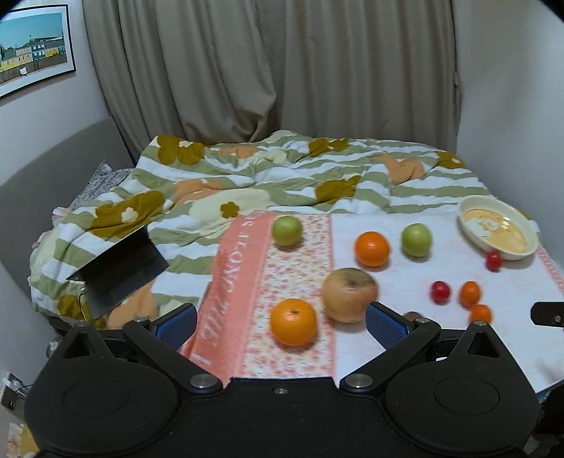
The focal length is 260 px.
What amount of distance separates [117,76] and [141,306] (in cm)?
146.2

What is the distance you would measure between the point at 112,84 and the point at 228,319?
5.541ft

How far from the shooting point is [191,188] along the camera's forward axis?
985mm

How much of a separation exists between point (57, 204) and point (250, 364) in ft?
3.978

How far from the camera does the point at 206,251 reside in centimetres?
76.8

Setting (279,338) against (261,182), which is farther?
(261,182)

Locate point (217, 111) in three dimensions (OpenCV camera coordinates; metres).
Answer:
(-0.361, -0.754, 1.315)

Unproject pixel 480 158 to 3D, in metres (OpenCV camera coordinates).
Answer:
(1.049, -0.461, 1.040)

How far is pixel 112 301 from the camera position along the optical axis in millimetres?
661

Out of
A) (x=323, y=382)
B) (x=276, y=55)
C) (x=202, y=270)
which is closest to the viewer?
(x=323, y=382)

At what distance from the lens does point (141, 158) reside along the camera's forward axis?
1.067 meters

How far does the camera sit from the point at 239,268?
0.423 m

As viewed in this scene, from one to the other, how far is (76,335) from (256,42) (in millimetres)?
1446

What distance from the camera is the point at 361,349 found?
0.295 meters

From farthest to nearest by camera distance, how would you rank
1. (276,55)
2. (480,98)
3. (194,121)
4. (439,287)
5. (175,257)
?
1. (194,121)
2. (276,55)
3. (480,98)
4. (175,257)
5. (439,287)

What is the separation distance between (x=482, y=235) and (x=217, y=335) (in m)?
0.506

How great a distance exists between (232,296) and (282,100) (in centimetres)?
132.0

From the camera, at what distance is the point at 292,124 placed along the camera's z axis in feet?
4.765

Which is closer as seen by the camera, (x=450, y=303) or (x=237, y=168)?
(x=450, y=303)

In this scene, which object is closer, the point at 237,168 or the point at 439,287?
the point at 439,287

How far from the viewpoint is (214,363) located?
0.937 feet

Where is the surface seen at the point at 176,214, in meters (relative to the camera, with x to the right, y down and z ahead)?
(-0.375, -0.115, 0.890)

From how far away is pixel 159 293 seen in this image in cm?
67.2
